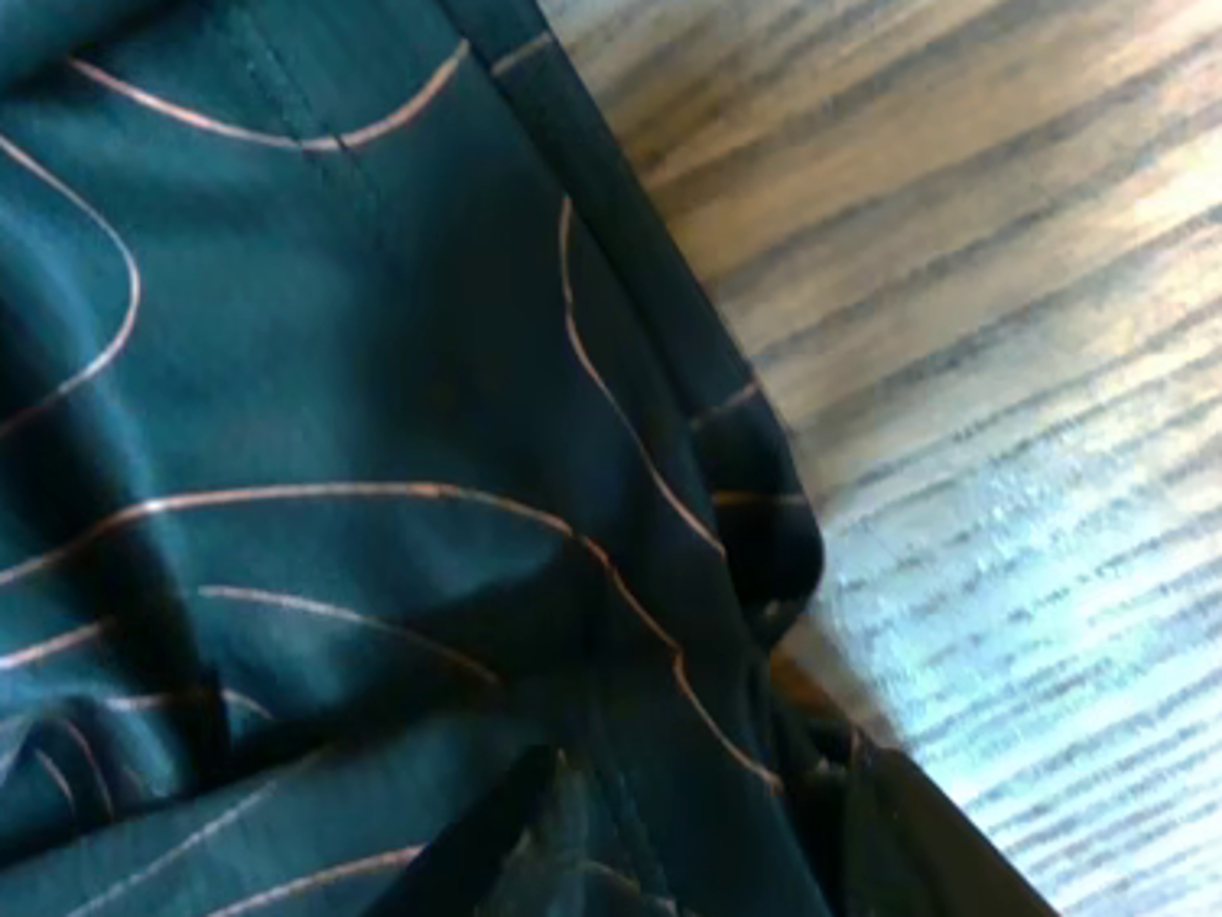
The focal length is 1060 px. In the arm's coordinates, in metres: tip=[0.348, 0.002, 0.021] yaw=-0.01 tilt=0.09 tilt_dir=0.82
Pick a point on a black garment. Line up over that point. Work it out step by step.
Black garment: at (251, 538)
Spot straight below the gripper: (696, 661)
Offset right in the image ≈ -0.047 m
Offset up in the image ≈ 0.014 m
Image right, in the arm's axes = (cos(yaw), sin(yaw)) = (cos(-0.01), sin(-0.01)) = (1.000, -0.010)
Image up, in the arm's axes = (-sin(yaw), cos(yaw)) = (0.010, 1.000)
Move = offset right × image right + offset up × image up = -0.047 × (1.000, -0.010) + 0.014 × (0.010, 1.000) = (-0.047, 0.014) m
New position = tip + move = (0.348, 0.002) + (-0.047, 0.014) = (0.301, 0.016) m
Length of the move = √((-0.047)² + 0.014²) = 0.049 m
Lined up before the move (within 0.02 m)? 0.049 ≥ 0.02, so no
